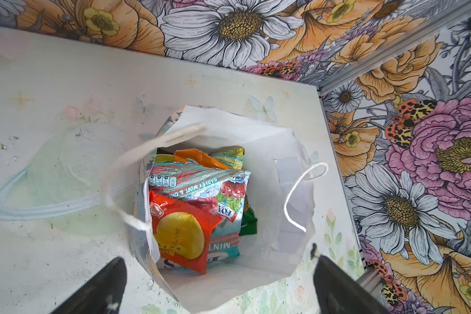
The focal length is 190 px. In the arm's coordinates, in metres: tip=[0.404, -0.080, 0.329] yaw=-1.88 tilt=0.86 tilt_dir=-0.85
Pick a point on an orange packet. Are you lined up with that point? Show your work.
Orange packet: pixel (183, 226)
Spot straight below the gripper: (157, 236)
Offset right in the picture ≈ 0.025 m
Offset up in the picture ≈ 0.011 m
Picture right, in the arm's axes = (cos(yaw), sin(yaw)) = (cos(-1.88), sin(-1.88)) = (-0.304, -0.953)
Picture up, in the arm's axes = (-sin(yaw), cos(yaw)) = (0.953, -0.304)
Move = offset right × picture right + offset up × picture up = 0.025 × (-0.304, -0.953) + 0.011 × (0.953, -0.304) = (0.003, -0.027) m
Goal = tip + move = (0.404, -0.080) + (0.003, -0.027) = (0.407, -0.107) m
Length of the move = √(0.003² + (-0.027)²) = 0.027 m
Lined up (within 0.02 m)? 0.027 ≥ 0.02, so no
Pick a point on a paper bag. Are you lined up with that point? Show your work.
Paper bag: pixel (282, 156)
Spot straight below the gripper: (157, 236)
Offset right in the picture ≈ 0.152 m
Offset up in the picture ≈ 0.096 m
Picture right, in the arm's axes = (cos(yaw), sin(yaw)) = (cos(-1.88), sin(-1.88)) = (-0.304, -0.953)
Picture up, in the arm's axes = (-sin(yaw), cos(yaw)) = (0.953, -0.304)
Move = offset right × picture right + offset up × picture up = 0.152 × (-0.304, -0.953) + 0.096 × (0.953, -0.304) = (0.045, -0.174) m
Goal = tip + move = (0.404, -0.080) + (0.045, -0.174) = (0.449, -0.254) m
Length of the move = √(0.045² + (-0.174)²) = 0.180 m
Lined up (within 0.02 m)? 0.180 ≥ 0.02, so no
